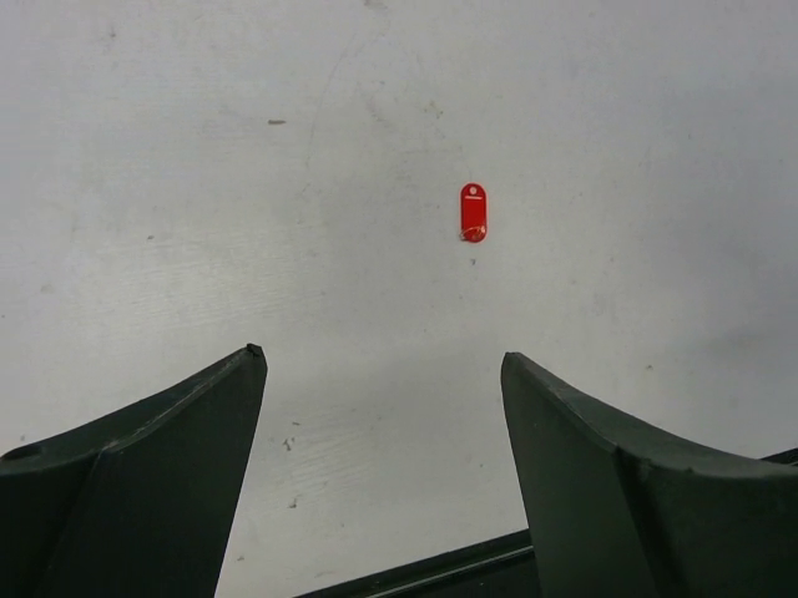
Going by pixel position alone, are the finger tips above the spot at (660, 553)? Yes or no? Yes.
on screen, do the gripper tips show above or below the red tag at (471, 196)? Below.
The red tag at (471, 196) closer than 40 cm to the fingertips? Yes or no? Yes.
